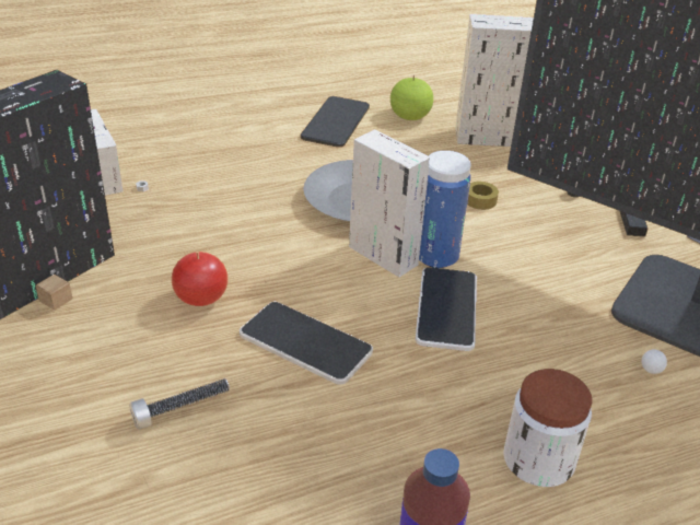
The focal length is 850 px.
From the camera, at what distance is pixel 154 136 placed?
1388 mm

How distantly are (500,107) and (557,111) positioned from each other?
0.318m

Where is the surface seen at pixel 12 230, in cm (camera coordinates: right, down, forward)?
(-38.5, -3.7, 98.5)

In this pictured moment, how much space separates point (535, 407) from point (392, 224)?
1.177 feet

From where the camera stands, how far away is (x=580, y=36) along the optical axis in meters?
0.989

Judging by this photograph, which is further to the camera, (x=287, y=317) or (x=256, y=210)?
(x=256, y=210)

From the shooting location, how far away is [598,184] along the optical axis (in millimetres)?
1070

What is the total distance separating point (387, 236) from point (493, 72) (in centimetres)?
39.5

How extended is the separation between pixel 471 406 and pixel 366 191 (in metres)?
0.315

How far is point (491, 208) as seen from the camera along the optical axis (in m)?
1.259

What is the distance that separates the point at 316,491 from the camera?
843mm

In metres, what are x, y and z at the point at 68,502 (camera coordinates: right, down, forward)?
(-0.270, 0.230, 0.825)

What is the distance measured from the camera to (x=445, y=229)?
42.99 inches

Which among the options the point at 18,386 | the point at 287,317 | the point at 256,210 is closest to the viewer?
the point at 18,386

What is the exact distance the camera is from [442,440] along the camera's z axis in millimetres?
900

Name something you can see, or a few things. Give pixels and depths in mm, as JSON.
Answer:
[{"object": "box", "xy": [18, 191], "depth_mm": 970}, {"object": "ball", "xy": [654, 361], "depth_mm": 973}, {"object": "bolt", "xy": [173, 403], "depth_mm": 904}]

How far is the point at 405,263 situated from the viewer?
3.648 ft

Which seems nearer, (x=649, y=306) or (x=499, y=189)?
(x=649, y=306)
